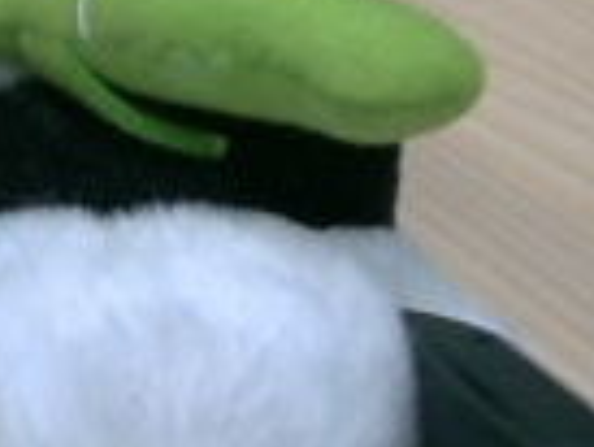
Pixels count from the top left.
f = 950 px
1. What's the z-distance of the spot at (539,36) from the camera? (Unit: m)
0.315 m
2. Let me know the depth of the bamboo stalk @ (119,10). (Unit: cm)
10.3 cm
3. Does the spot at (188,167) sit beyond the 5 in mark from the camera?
No
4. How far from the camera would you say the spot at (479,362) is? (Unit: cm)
8.9 cm
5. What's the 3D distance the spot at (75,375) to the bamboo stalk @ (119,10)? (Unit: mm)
43 mm
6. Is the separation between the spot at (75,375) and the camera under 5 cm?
No
